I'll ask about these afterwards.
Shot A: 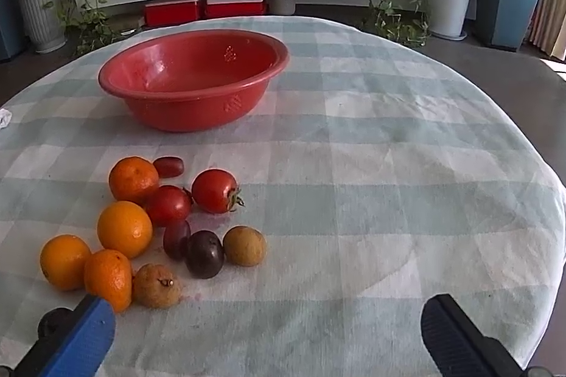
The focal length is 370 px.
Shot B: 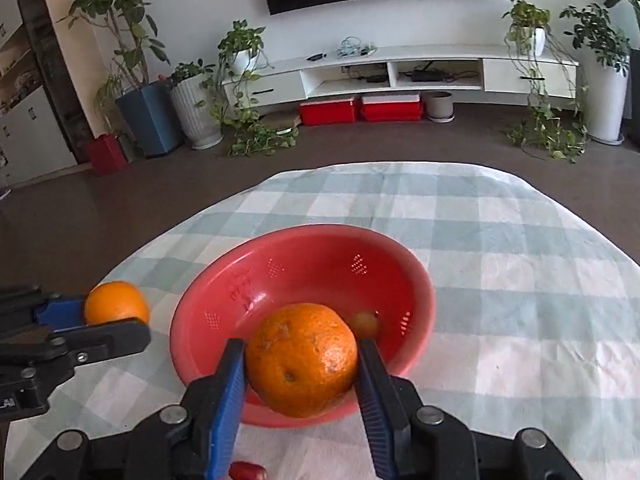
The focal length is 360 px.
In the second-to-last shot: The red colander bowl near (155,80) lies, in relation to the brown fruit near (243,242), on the left side of it in the image.
